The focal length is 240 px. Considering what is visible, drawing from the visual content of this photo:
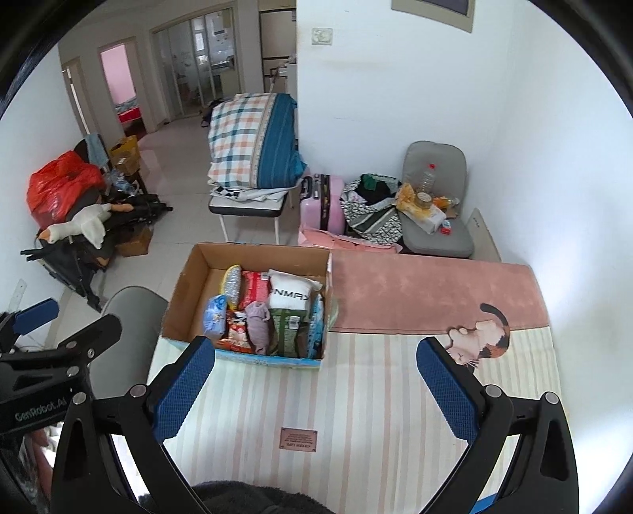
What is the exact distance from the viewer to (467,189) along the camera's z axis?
1196 millimetres

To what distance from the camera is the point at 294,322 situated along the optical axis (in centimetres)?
50.1

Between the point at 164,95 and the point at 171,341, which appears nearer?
the point at 171,341

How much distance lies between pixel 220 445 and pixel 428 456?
0.458m

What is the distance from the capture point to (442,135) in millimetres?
1031

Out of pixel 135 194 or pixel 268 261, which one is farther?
pixel 135 194

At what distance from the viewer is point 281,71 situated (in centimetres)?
183.7

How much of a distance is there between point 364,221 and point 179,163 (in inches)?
96.56

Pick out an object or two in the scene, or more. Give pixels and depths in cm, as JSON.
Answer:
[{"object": "striped mat", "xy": [356, 395], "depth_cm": 47.1}]

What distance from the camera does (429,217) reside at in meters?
1.113

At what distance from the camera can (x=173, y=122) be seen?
3.447 m

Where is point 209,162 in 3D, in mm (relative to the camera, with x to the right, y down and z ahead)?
(-1186, -1184, 2364)

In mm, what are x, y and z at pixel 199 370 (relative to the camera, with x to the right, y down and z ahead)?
(-51, 45, 92)

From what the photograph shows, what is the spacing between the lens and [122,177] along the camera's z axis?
151.7 centimetres

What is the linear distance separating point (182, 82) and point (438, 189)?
4682mm

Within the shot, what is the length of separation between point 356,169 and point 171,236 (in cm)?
147.8

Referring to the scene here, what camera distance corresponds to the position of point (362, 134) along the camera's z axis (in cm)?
112.4

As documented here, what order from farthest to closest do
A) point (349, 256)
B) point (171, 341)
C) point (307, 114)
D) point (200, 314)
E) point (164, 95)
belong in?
1. point (164, 95)
2. point (307, 114)
3. point (349, 256)
4. point (200, 314)
5. point (171, 341)
